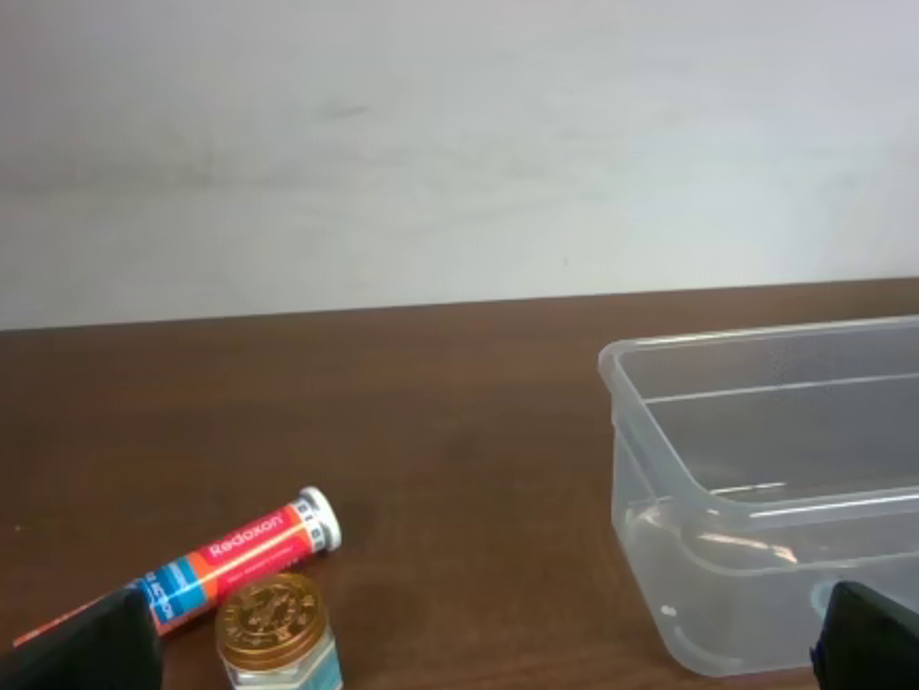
Looking at the gripper, you'd find the jar @ (279,644) off to the left in this shot.
best vertical move in the frame to get closer to the jar @ (279,644): down
The tube @ (230,558) is offset from the jar @ (279,644), in the camera's directions, by 0.04 m left, 0.01 m up and 0.07 m forward.
